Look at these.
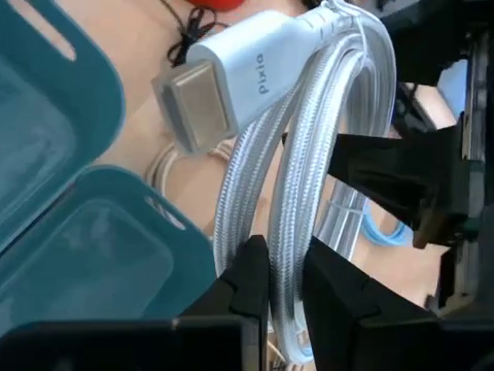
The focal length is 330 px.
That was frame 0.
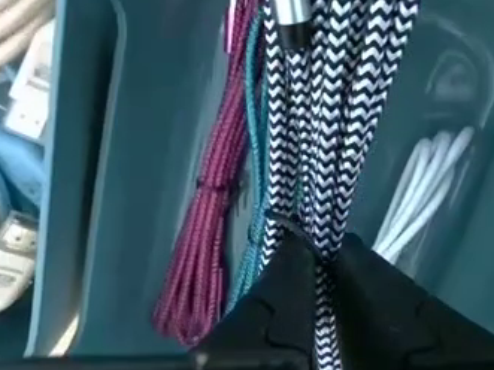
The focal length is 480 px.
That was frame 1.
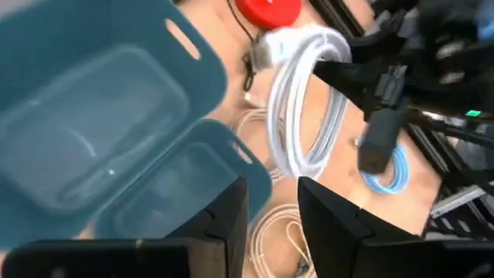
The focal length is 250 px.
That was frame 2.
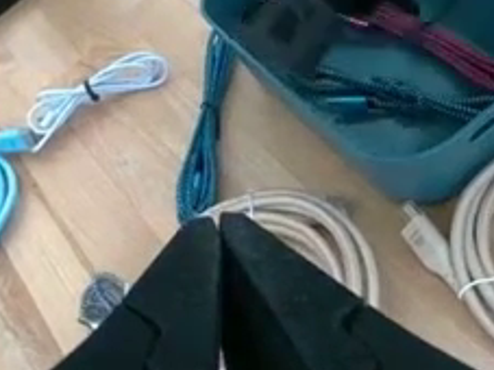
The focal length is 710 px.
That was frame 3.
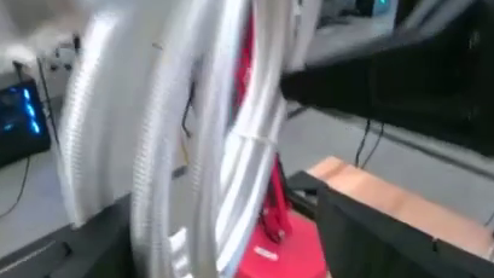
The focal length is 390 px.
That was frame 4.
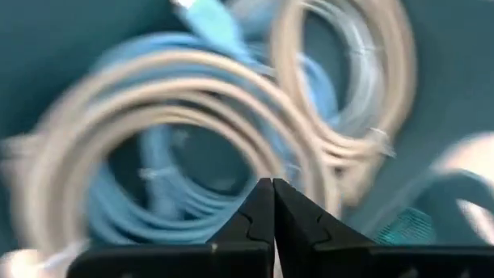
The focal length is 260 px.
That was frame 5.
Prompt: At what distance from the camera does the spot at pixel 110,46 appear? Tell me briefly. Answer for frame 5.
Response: About 13.9 cm from the camera.

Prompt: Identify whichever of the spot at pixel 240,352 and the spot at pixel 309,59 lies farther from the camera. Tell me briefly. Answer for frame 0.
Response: The spot at pixel 309,59, by depth.

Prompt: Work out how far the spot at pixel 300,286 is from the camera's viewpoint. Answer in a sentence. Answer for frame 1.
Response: It's about 7.8 cm away.

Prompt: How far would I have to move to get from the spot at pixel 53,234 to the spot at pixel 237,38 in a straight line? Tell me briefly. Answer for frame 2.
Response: Somewhere around 39.5 cm.

